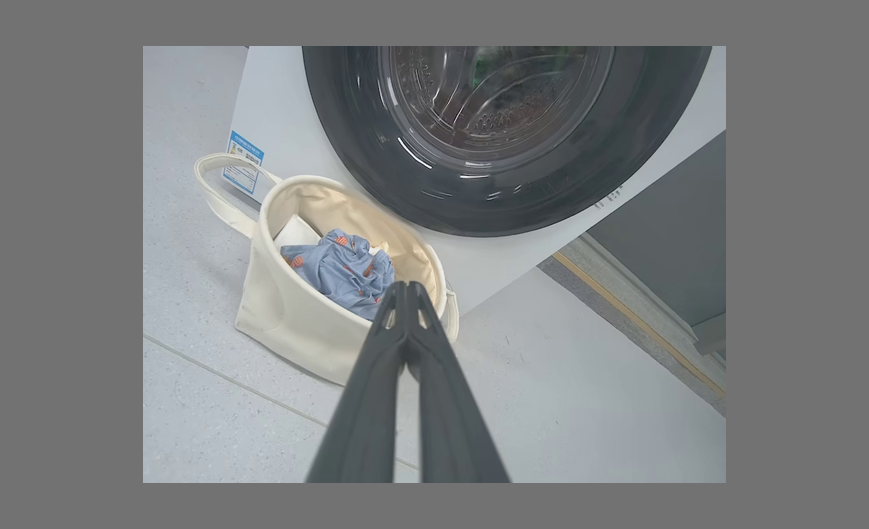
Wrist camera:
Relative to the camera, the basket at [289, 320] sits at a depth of 0.42 m.
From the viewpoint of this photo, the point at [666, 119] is 0.37 m away.
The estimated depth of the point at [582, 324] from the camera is 1.25 m.
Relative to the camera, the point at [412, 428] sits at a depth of 0.55 m.
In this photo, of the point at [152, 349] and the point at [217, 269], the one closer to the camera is the point at [152, 349].
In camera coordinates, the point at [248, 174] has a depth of 0.56 m.
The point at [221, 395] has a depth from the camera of 0.41 m.
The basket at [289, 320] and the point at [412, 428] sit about 0.31 m from each other.
